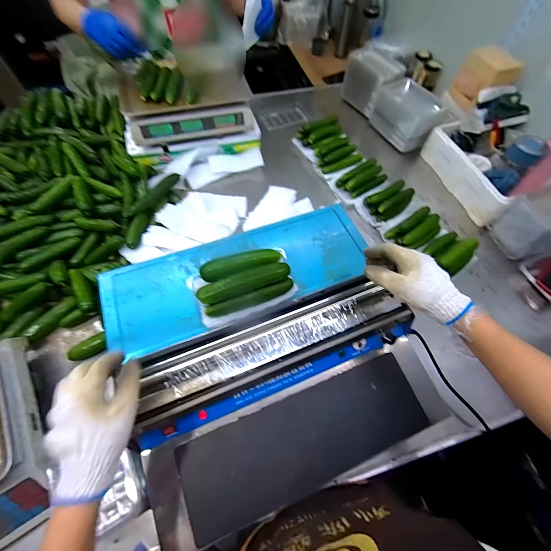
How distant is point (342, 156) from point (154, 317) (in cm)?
71.7

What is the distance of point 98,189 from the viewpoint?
702mm

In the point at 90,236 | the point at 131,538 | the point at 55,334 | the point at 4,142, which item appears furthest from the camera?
the point at 4,142

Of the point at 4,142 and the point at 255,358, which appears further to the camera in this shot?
the point at 4,142

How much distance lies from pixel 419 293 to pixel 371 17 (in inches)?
58.47

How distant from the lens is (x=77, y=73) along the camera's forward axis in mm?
1209

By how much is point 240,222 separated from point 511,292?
28.78 inches

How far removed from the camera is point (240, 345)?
1.420ft

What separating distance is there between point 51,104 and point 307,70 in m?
1.066

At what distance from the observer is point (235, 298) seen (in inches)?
16.55

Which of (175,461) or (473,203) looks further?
(473,203)

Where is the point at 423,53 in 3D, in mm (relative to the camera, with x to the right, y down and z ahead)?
(595, -895, 1095)

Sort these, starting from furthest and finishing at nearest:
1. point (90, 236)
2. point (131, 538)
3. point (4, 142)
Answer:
point (4, 142), point (90, 236), point (131, 538)

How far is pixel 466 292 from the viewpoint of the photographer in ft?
2.251

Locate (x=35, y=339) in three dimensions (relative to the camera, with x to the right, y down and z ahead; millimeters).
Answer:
(-487, 129, 551)

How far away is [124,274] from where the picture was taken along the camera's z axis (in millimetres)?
480

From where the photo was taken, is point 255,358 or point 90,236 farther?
point 90,236

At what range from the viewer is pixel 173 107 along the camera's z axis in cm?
69.3

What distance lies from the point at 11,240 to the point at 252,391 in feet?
2.169

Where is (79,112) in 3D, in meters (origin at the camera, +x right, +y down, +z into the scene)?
(-0.577, -0.478, 0.799)

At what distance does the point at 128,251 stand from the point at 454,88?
44.29 inches

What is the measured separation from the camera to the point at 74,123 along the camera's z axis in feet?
2.638

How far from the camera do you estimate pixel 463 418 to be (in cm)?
55.0
